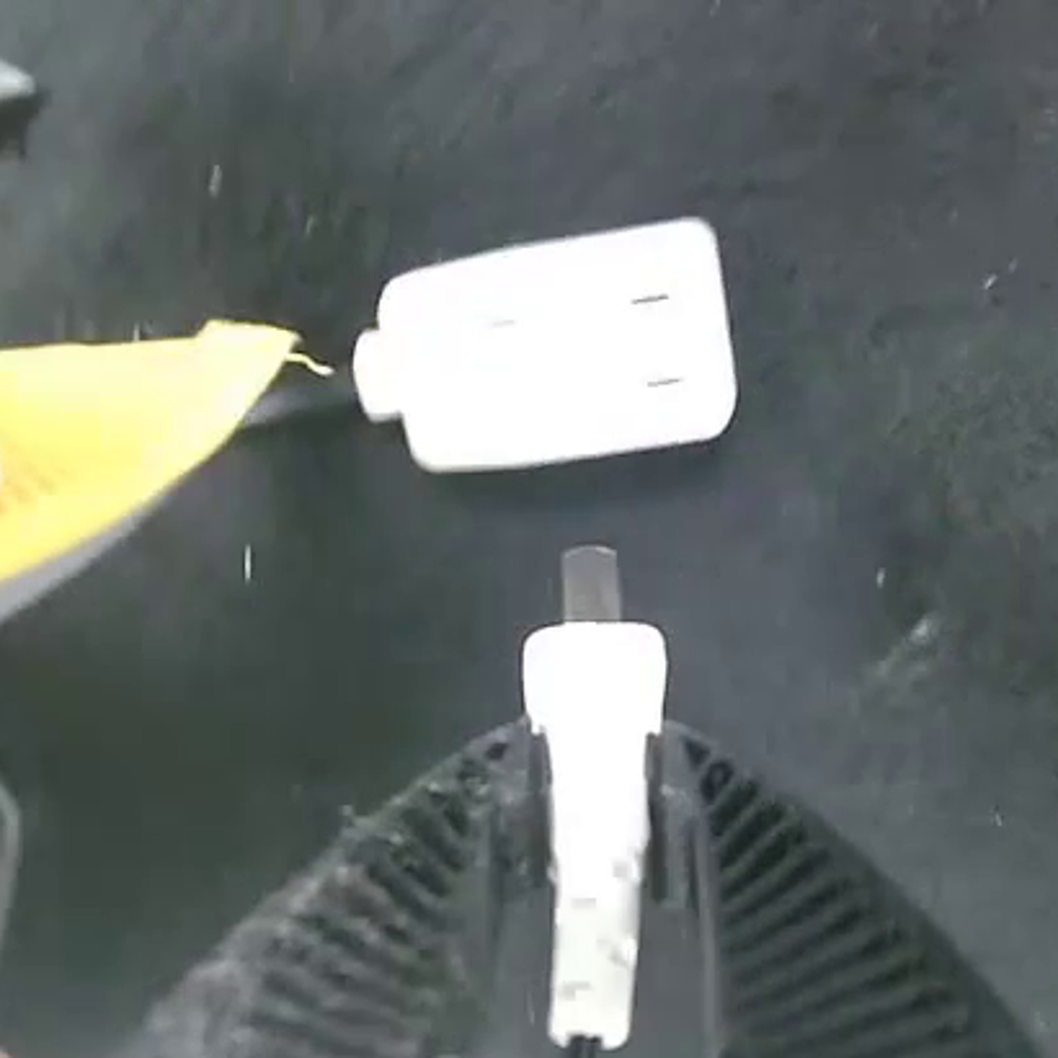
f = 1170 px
**Roughly how long would you say the white plug located at <584, 347> is? Reply in plain English.**
5.6cm, roughly.

**1.3cm wide hole, the white plug located at <584, 347> pass or not**
No.

